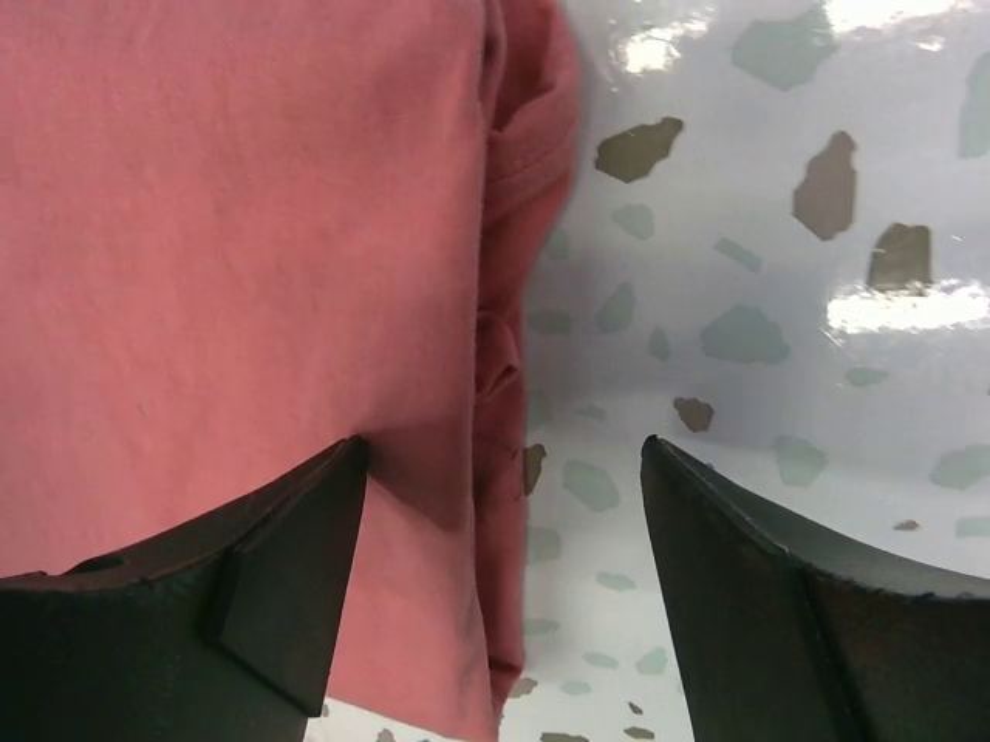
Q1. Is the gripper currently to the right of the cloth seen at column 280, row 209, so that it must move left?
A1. yes

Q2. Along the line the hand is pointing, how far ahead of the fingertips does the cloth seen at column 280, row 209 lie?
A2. 4.4 centimetres

